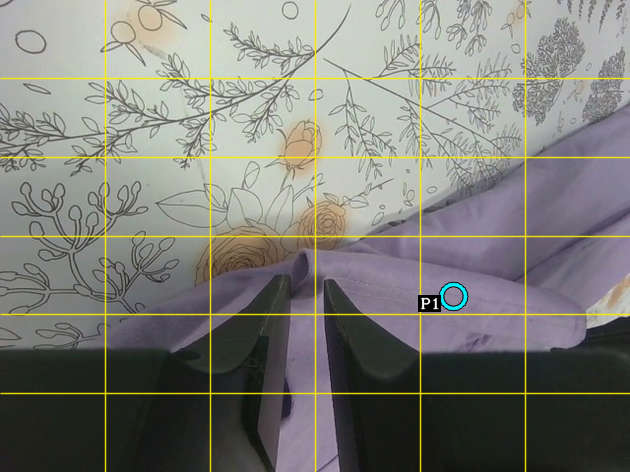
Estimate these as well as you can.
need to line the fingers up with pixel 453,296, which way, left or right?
right
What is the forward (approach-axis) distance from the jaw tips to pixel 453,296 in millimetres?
16
